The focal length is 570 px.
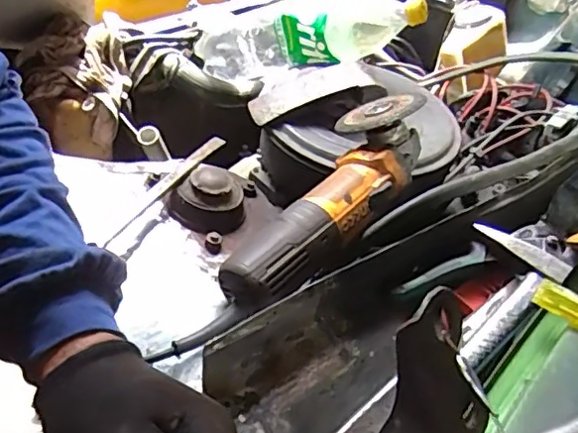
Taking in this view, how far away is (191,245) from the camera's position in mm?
516

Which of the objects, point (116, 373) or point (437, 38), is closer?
point (116, 373)

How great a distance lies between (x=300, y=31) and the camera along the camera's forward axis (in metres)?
0.741

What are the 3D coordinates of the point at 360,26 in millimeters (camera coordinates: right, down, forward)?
(89, -240, 715)

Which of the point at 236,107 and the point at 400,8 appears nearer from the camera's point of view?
the point at 400,8

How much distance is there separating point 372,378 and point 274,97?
0.341m

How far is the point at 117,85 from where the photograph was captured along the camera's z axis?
0.808 meters

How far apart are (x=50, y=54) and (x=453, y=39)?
31.36 inches

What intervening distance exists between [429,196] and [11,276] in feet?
1.213

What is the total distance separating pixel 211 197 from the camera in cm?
52.6

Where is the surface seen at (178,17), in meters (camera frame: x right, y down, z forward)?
(-0.189, -0.341, 0.959)

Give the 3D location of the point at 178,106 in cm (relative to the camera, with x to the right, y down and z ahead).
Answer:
(-17.0, -16.9, 86.6)

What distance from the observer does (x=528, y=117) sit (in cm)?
89.4

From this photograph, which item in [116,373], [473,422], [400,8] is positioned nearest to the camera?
[473,422]

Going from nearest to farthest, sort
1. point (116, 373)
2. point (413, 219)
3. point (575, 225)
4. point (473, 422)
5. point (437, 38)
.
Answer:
point (473, 422)
point (116, 373)
point (575, 225)
point (413, 219)
point (437, 38)

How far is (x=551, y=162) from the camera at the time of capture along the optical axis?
2.016 feet

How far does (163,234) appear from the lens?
0.515 meters

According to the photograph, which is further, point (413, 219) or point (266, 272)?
point (413, 219)

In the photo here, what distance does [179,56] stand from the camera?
0.838m

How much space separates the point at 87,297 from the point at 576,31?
3.717ft

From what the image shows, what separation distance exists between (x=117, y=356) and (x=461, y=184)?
14.36 inches

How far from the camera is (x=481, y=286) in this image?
532 millimetres

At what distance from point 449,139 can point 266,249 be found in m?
0.323
